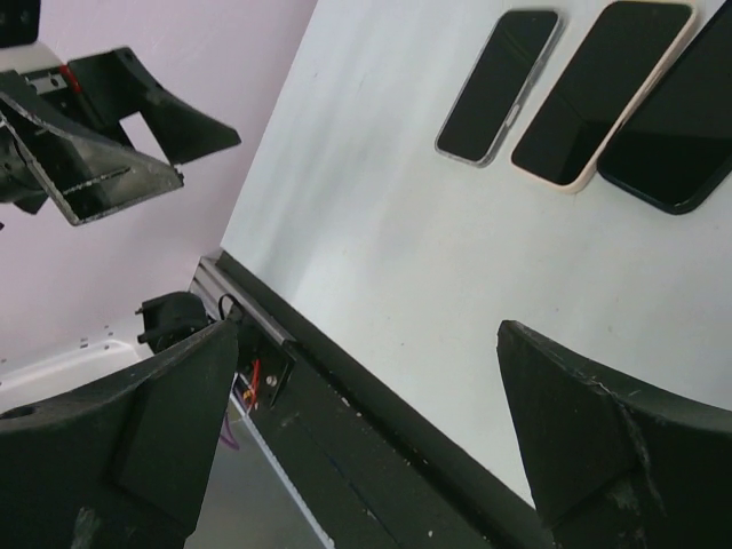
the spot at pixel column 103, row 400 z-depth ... 0.081 metres
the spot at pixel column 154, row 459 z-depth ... 0.093 metres
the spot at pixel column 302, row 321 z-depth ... 0.575 metres
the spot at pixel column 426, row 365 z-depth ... 0.407 metres
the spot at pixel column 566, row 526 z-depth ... 0.098 metres
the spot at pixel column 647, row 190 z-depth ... 0.291 metres
